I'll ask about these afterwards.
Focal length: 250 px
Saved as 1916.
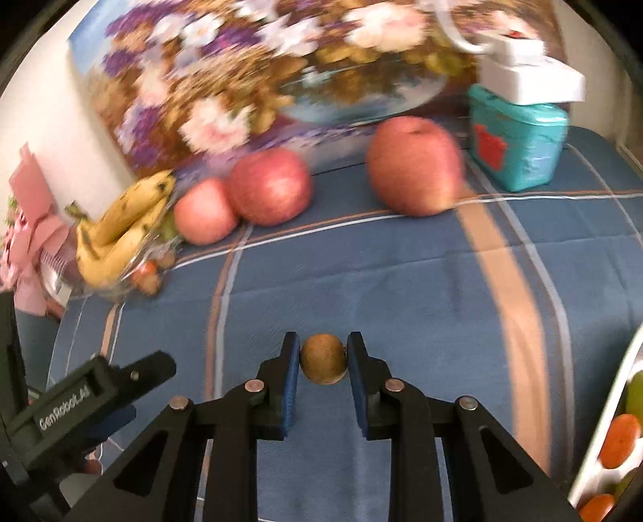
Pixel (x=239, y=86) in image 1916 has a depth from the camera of 181 millimeters.
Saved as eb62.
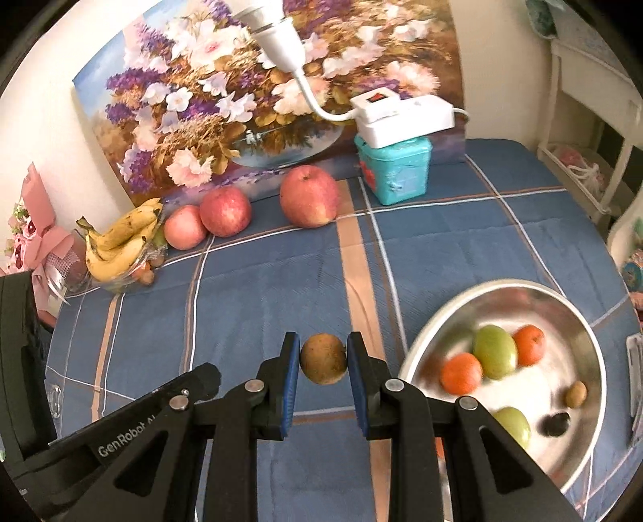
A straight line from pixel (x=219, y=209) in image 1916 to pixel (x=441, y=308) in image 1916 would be 209 millimeters long.
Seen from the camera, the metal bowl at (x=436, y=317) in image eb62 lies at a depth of 186 millimeters.
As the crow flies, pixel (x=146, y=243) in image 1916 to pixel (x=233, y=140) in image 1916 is 143 millimeters.
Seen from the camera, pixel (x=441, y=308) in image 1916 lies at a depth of 136 millimeters.
